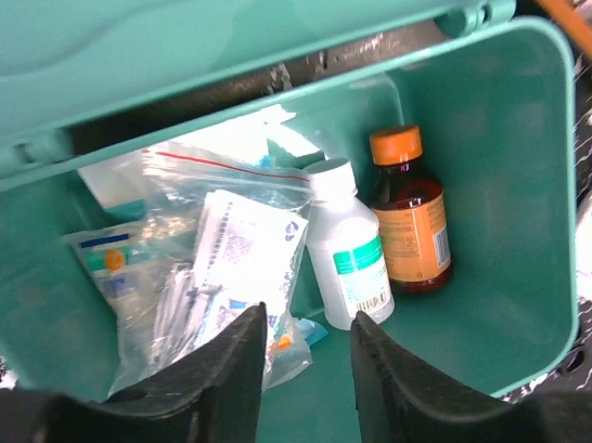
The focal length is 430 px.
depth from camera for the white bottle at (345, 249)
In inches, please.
9.3

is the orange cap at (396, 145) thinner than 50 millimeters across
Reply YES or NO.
YES

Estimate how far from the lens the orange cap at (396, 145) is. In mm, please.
237

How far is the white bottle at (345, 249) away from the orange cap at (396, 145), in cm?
6.5

